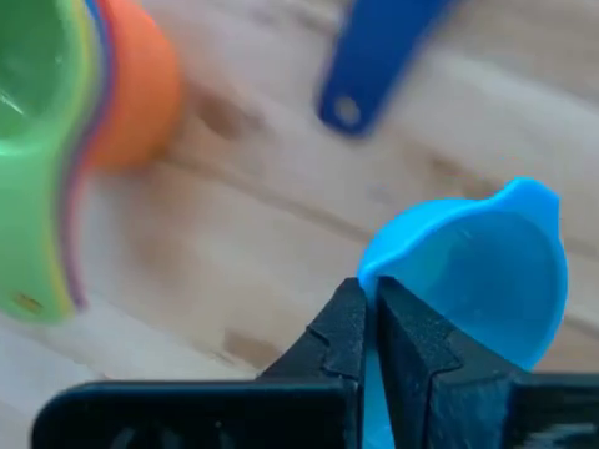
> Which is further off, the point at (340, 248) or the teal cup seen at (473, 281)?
The point at (340, 248).
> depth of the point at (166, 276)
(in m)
0.217 m.
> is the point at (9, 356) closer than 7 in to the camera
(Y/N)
N.
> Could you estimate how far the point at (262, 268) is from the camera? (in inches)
8.1 in.
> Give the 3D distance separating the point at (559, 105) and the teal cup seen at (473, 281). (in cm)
10.3 cm.
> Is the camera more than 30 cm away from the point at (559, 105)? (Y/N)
N.
